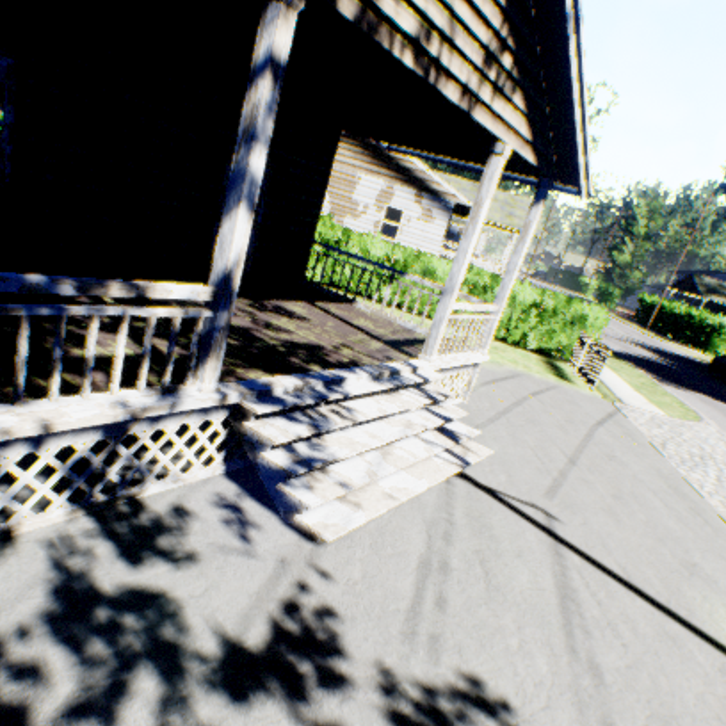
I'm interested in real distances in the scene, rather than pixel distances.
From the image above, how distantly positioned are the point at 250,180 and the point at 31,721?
165 inches

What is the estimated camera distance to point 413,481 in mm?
7073

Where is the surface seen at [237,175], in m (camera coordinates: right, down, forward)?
(-1.07, -1.56, 4.98)

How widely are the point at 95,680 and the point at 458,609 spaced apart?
3.15 m

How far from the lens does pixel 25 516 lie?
4.54m

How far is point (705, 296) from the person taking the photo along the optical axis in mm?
66166

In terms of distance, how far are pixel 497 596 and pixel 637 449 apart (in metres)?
8.52

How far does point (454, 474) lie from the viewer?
8181 mm

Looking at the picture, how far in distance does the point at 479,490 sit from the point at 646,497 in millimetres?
3718

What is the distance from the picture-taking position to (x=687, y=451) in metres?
13.6

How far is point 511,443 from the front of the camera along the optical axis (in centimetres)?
1032

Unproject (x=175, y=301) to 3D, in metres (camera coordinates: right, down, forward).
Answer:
(-2.91, -0.91, 8.84)

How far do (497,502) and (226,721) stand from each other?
514cm

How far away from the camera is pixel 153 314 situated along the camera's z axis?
15.4ft

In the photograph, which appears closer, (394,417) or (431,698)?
(431,698)

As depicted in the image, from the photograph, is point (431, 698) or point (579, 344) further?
point (579, 344)

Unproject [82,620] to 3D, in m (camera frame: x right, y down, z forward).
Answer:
(-1.95, 1.79, 3.70)

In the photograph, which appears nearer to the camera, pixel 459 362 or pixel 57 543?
pixel 57 543

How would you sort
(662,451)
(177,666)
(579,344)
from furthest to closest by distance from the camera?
(579,344)
(662,451)
(177,666)

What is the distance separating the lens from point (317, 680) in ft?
12.5

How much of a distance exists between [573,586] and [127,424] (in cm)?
496

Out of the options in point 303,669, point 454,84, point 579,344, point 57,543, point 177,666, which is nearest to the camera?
point 177,666

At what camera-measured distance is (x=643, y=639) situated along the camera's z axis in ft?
18.2
